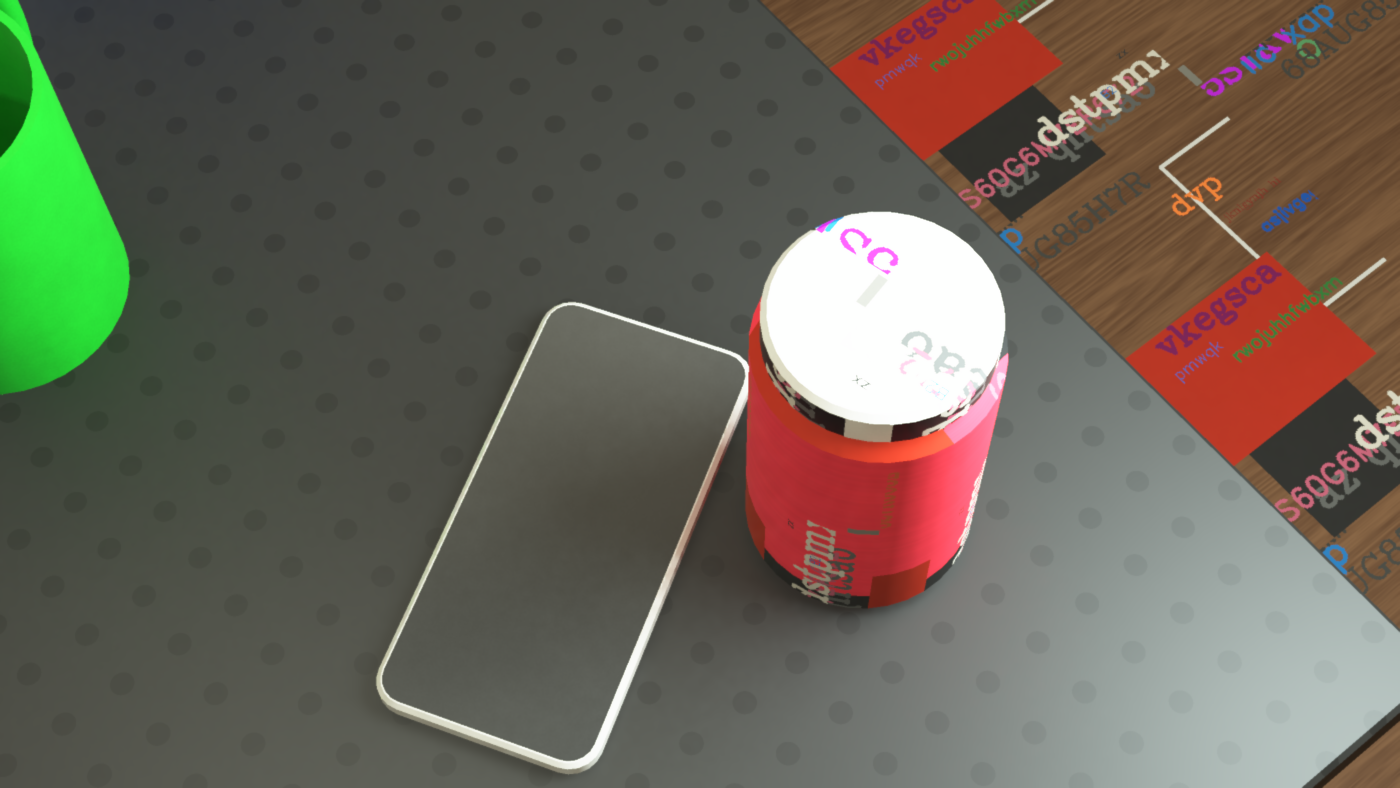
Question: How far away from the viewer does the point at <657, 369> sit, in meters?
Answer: 0.760 m.

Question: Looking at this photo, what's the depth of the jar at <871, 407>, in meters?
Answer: 0.612 m.

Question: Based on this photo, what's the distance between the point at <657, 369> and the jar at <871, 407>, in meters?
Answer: 0.161 m.

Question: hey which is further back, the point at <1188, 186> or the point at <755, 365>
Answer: The point at <1188, 186>.

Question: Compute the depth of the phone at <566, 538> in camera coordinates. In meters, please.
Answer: 0.731 m.

